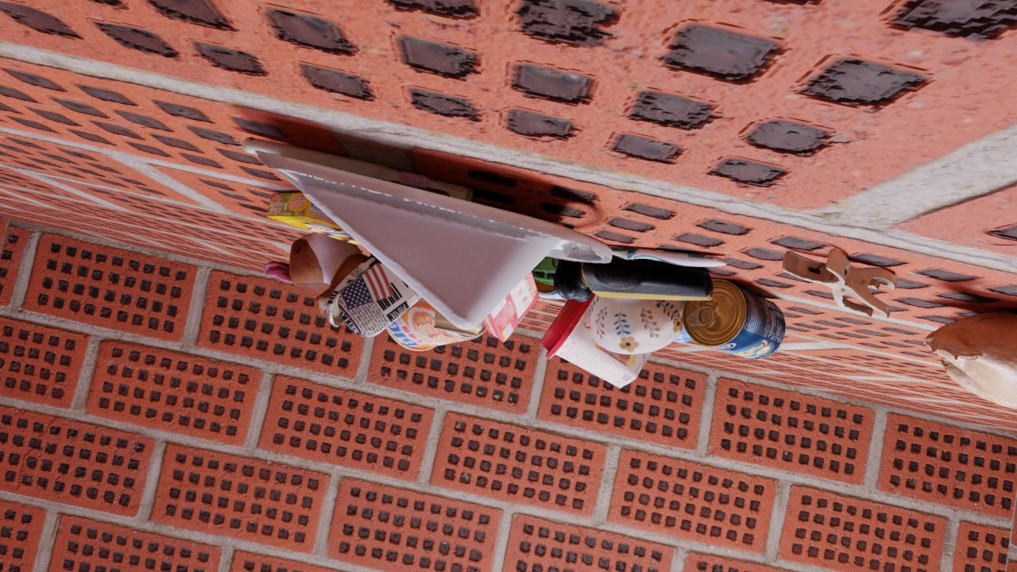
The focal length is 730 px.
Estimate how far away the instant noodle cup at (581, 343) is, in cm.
95.1
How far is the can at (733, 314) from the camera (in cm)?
83.2
